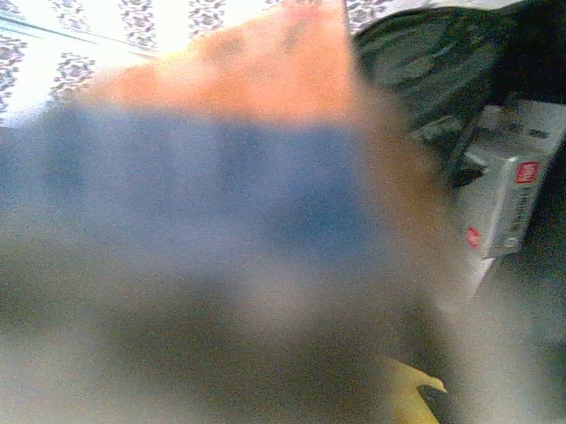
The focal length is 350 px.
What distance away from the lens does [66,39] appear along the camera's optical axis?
2.413 feet

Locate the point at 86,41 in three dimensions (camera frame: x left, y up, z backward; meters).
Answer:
(0.424, 0.376, -0.740)

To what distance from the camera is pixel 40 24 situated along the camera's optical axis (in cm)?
72.8

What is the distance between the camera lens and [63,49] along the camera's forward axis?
2.429 ft

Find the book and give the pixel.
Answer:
(221, 159)

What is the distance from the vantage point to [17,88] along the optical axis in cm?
71.0

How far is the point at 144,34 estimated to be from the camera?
2.344 ft

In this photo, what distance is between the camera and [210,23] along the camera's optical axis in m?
0.67

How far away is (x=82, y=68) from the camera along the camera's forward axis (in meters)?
0.75

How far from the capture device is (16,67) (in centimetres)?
71.5
